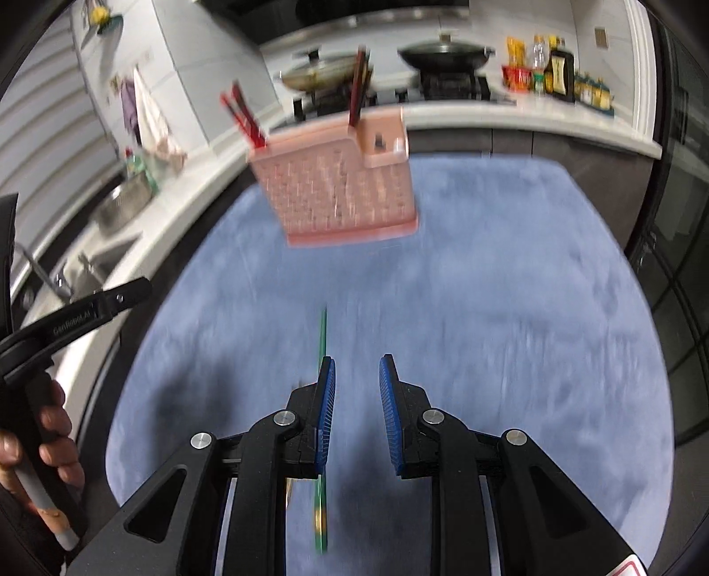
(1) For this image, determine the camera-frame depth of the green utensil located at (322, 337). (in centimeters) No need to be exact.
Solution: 27
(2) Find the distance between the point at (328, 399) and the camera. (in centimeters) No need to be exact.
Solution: 9
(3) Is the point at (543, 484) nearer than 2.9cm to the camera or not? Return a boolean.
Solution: false
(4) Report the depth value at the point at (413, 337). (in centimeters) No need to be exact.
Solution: 25
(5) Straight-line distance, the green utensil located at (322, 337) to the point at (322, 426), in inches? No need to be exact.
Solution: 8
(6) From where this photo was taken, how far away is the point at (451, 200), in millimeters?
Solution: 364
